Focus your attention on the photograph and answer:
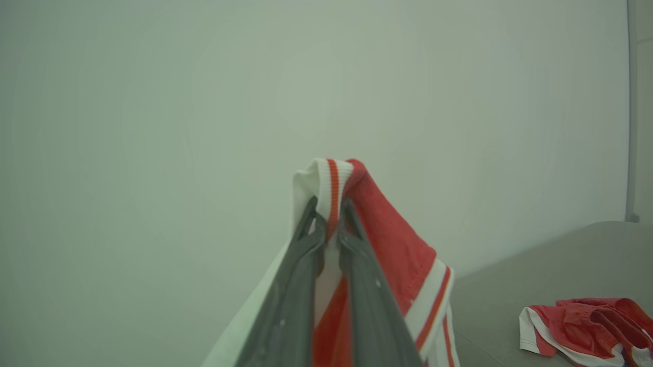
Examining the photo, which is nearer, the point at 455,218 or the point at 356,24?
the point at 356,24

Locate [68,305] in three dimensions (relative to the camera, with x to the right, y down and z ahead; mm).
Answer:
(-492, 212, 433)

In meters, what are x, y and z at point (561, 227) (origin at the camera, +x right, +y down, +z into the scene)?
(0.952, 0.133, 0.959)

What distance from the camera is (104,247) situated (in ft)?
1.476

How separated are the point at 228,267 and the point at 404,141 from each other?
21.35 inches

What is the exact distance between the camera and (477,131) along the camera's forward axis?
0.749 meters

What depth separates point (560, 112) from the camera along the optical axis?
2.863 feet

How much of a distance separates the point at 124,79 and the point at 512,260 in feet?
3.671

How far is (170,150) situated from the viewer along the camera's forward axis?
480 mm

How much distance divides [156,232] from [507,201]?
1026mm

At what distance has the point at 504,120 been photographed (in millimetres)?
780

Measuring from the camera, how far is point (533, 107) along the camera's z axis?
2.690ft

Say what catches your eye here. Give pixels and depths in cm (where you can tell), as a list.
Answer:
- jersey [395,244]
- grey seat [578,269]: 65.4 cm

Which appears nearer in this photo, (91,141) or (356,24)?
(91,141)

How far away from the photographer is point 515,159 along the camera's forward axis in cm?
81.9

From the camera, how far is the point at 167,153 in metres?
0.478

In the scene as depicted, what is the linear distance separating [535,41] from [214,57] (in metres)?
1.006

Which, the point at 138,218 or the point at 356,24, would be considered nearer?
the point at 138,218
